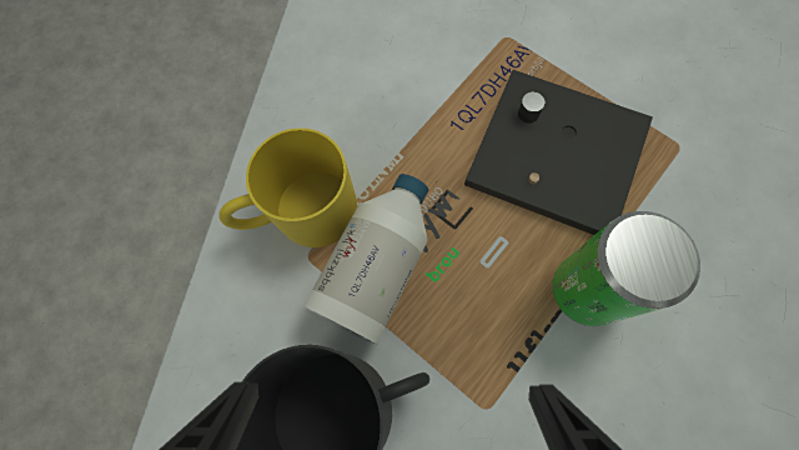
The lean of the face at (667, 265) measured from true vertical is 90°.
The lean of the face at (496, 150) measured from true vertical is 90°.
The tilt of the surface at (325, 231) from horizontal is 89°.
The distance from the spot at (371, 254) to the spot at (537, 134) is 20.9 cm.
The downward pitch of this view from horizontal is 72°.
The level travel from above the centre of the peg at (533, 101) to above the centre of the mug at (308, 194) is 22.6 cm.
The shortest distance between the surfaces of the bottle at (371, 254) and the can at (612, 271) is 11.6 cm.
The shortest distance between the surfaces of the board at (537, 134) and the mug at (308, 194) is 10.4 cm.
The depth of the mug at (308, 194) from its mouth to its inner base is 8.2 cm.
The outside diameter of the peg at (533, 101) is 2.1 cm.
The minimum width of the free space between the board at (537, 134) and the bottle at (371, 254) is 4.3 cm.
